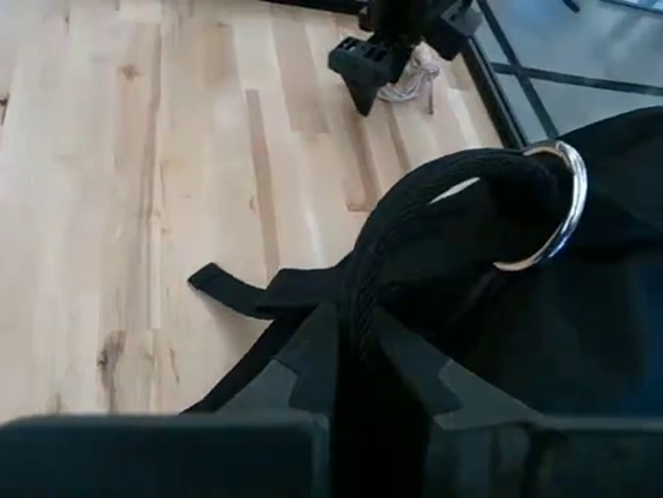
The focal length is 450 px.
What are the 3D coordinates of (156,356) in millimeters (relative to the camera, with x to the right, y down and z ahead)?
(-127, 78, 317)

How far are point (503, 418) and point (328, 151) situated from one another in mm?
424

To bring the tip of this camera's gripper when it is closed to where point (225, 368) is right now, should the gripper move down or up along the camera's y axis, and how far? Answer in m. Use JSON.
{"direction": "down", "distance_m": 0.070}

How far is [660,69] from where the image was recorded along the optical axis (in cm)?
262.8

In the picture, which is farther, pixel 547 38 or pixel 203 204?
pixel 547 38

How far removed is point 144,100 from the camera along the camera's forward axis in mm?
424

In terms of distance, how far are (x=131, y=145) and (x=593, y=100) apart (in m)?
2.48

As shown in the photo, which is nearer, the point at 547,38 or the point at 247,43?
the point at 247,43

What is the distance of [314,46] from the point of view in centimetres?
53.9

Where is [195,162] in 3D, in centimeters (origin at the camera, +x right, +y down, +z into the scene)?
(-12.6, -8.0, 40.8)

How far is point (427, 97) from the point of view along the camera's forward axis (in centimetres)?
55.9

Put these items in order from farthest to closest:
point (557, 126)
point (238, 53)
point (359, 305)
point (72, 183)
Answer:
point (557, 126), point (238, 53), point (72, 183), point (359, 305)

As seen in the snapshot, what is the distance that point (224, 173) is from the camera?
1.352 feet

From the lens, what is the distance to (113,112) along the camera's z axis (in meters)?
0.41

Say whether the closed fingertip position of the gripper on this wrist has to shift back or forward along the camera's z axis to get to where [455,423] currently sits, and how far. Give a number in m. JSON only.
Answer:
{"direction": "back", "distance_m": 0.053}

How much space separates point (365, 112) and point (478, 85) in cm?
19.0

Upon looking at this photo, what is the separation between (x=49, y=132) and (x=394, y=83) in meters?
0.37

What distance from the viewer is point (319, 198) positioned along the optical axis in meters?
0.43

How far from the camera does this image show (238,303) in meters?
0.35

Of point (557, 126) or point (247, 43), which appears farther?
point (557, 126)

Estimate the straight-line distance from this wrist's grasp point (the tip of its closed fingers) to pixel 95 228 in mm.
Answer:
310

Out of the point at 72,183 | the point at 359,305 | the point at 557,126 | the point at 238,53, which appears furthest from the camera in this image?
the point at 557,126

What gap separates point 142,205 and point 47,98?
141mm

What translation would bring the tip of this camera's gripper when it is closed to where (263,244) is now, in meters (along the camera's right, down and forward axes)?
(-0.065, -0.023, 0.279)

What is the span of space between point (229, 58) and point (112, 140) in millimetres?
169

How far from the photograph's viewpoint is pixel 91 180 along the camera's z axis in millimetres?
367

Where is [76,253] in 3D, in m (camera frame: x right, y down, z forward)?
(-0.197, 0.004, 0.334)
